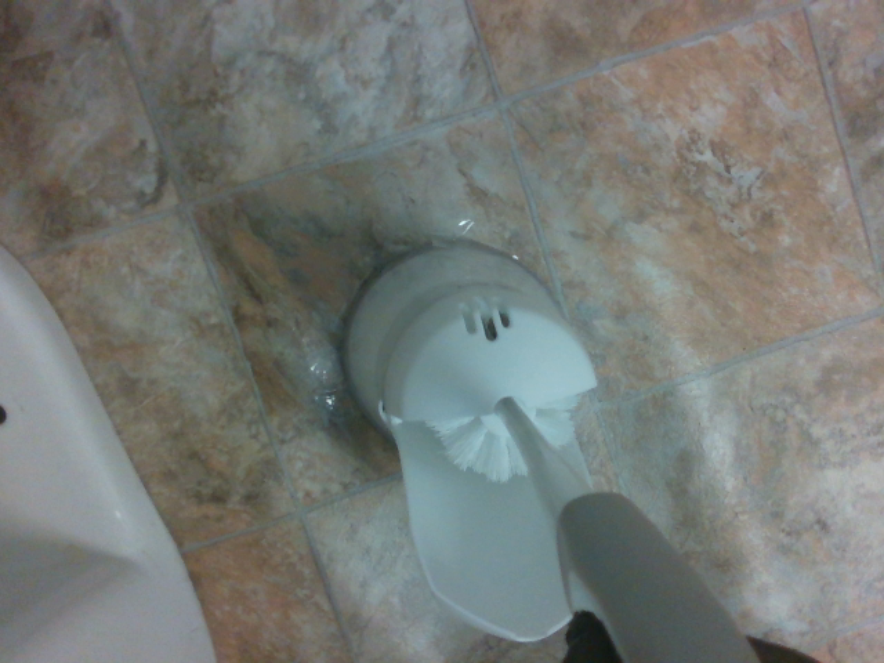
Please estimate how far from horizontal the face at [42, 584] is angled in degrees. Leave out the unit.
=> 87
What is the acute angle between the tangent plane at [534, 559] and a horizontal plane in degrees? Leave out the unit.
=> 66
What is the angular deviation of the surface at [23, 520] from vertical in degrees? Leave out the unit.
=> 87
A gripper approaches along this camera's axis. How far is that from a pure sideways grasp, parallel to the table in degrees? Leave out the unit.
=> 82
